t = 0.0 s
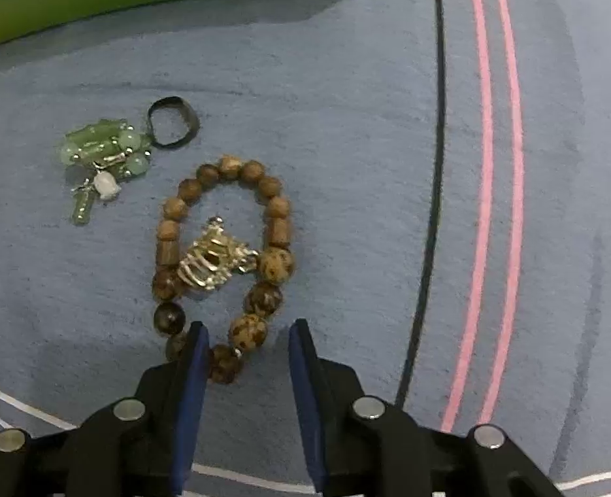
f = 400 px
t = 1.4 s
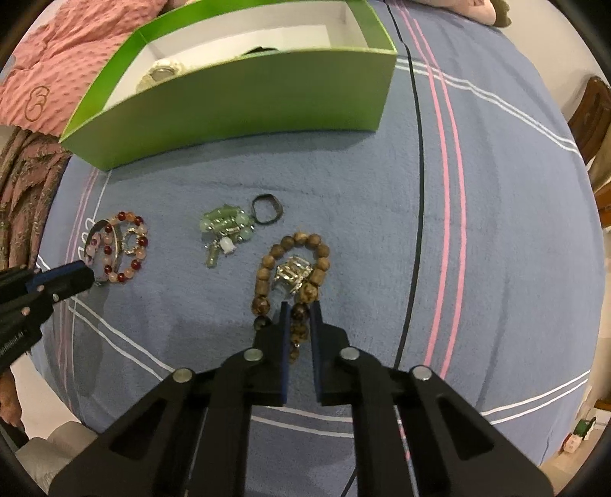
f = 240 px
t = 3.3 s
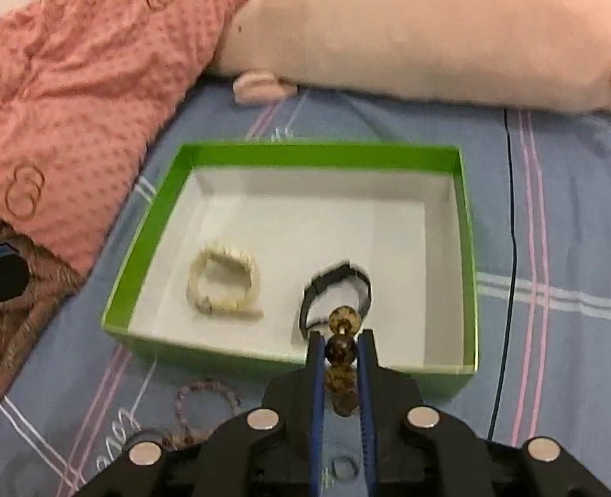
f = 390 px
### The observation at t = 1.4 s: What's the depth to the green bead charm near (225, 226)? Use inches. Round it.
5 inches, roughly.

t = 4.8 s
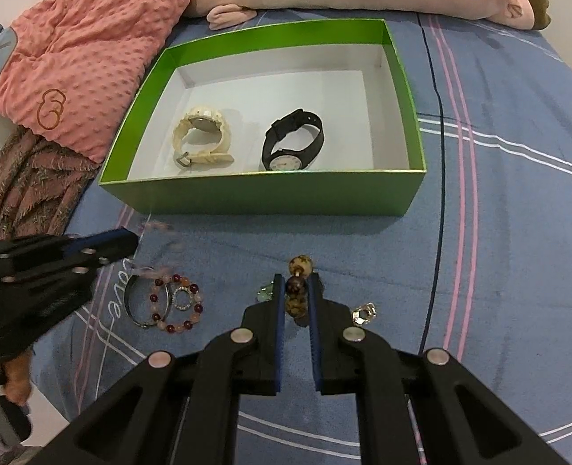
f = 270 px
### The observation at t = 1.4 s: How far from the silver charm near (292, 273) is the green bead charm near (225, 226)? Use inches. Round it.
roughly 2 inches

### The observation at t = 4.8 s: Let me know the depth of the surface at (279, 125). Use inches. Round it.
Roughly 10 inches.

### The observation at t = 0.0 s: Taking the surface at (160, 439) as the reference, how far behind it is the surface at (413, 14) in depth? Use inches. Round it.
Approximately 3 inches.

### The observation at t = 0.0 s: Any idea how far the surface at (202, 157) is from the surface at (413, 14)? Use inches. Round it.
It comes to 4 inches.

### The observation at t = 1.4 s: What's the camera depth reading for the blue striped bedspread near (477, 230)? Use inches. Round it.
The depth is 5 inches.

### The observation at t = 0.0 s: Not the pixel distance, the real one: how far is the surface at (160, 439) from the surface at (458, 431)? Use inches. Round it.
They're about 4 inches apart.

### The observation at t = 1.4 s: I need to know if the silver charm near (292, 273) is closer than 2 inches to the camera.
no

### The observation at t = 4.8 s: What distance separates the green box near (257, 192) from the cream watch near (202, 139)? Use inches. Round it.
Around 6 inches, point to point.

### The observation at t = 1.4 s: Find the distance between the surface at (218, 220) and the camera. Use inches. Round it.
I'd estimate 5 inches.

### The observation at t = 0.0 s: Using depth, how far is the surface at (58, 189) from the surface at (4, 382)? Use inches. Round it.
Straight line: 3 inches.

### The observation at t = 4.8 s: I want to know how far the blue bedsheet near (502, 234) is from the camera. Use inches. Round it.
It's about 8 inches away.

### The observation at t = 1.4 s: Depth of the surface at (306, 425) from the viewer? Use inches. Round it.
That's 5 inches.

